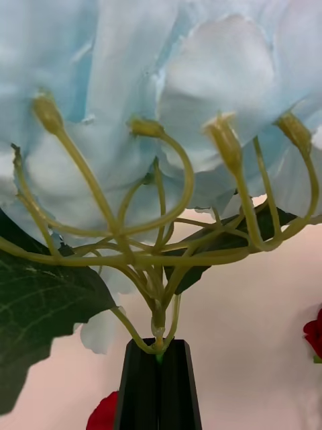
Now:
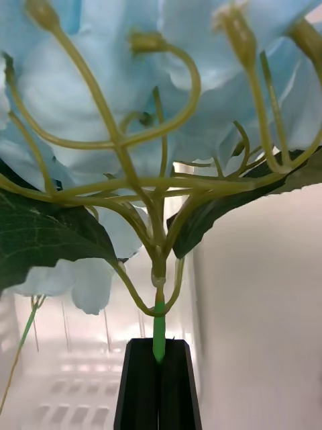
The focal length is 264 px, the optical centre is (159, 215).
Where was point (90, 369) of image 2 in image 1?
out of view
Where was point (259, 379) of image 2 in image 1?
out of view
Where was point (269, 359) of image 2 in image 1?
out of view
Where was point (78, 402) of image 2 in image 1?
out of view
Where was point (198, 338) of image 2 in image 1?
out of view
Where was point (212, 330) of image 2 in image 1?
out of view
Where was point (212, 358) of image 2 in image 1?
out of view
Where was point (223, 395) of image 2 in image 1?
out of view
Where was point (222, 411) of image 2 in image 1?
out of view
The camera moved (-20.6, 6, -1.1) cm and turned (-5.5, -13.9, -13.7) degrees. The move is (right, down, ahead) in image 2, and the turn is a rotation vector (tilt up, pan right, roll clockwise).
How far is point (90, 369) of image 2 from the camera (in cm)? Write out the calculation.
Same point in image 1: out of view, so can't triangulate
Depth by eye ~ 35.2 cm
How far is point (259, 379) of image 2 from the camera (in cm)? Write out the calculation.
Same point in image 1: out of view, so can't triangulate
Depth by eye ~ 33.9 cm
